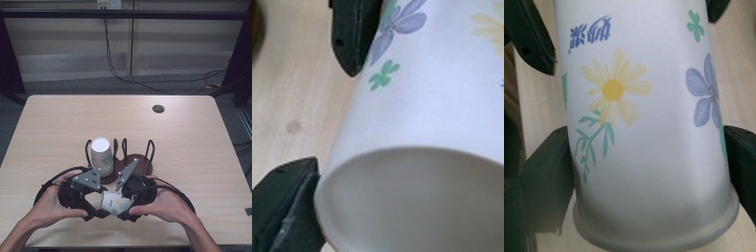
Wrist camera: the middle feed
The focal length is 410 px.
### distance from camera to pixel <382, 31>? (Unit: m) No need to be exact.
Maybe 0.11 m.

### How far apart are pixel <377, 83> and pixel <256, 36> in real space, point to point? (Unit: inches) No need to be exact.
Around 5 in, point to point.

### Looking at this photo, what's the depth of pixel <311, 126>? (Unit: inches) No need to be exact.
That's 7 in.

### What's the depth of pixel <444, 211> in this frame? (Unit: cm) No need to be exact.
I'd say 8 cm.

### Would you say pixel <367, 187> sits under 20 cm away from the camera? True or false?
true

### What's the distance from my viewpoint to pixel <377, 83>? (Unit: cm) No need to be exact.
Roughly 9 cm from the viewpoint.

